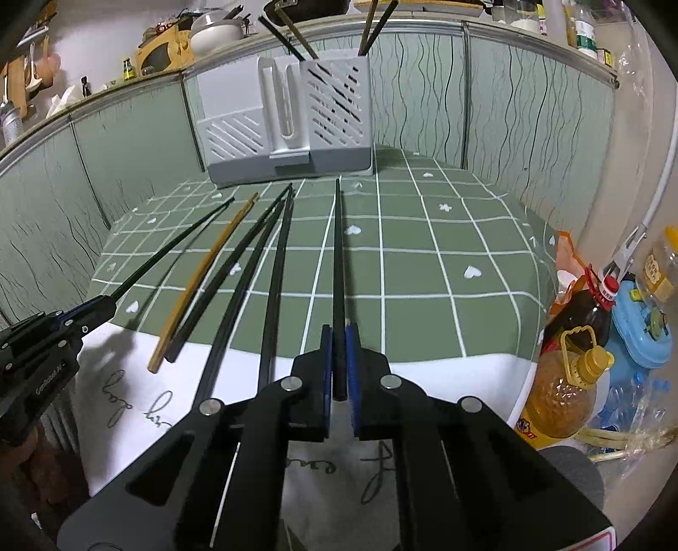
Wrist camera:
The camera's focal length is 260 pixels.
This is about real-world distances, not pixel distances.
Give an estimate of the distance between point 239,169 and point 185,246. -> ~14.8 centimetres
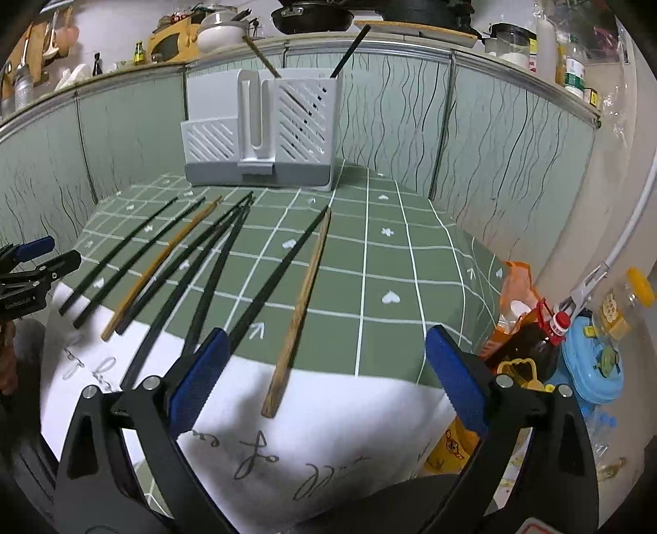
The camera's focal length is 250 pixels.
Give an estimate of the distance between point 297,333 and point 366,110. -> ~59.8 centimetres
